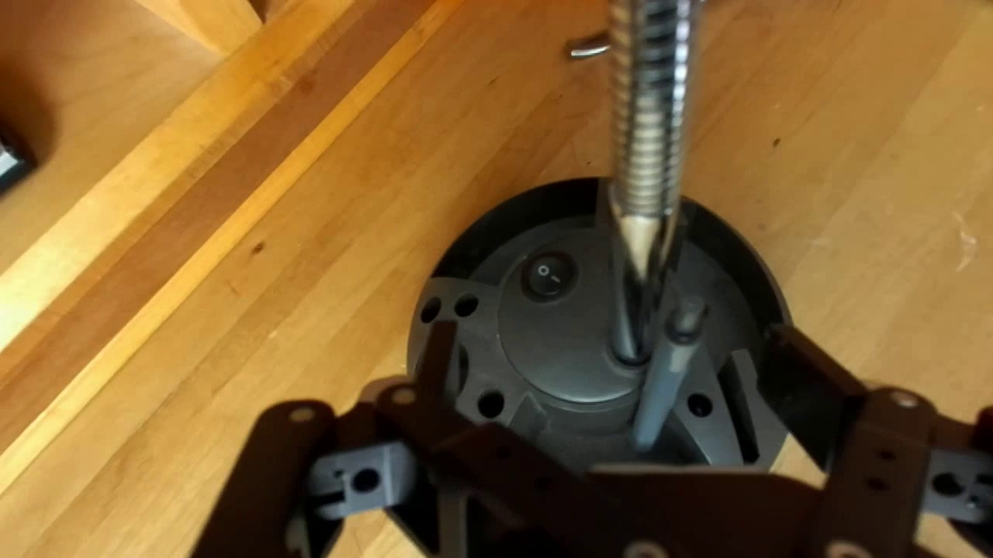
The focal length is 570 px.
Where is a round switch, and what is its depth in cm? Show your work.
Position in the image: (549, 268)
Edges: (523, 277), (575, 277)
Apparent size = 575 - 523 = 52 px
Physical size ≈ 1.9 cm
Depth = focal length · physical size / apparent size = 570 · 1.9 / 52 = 20.8 cm
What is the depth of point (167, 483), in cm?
30.4
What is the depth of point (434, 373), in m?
0.13
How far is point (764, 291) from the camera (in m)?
0.23
